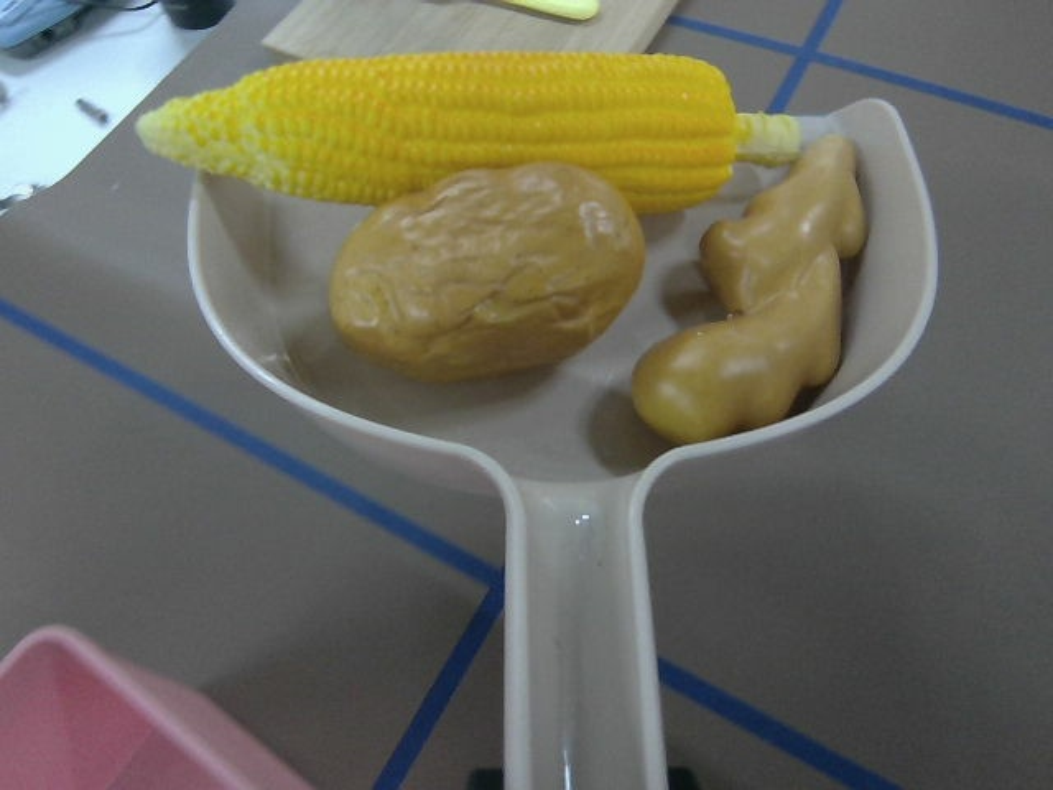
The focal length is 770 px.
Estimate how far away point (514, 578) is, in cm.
14.6
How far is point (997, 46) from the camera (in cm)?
47.9
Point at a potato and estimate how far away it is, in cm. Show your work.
Position in the image: (491, 272)
Edge pixels: (330, 291), (643, 252)
Span in pixels = √((643 − 330)² + (291 − 252)²) = 315 px
Physical span ≈ 8.3 cm
Distance = focal length × physical span ÷ span in pixels = 770 × 8.3 ÷ 315 = 20.3 cm
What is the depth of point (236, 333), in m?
0.194
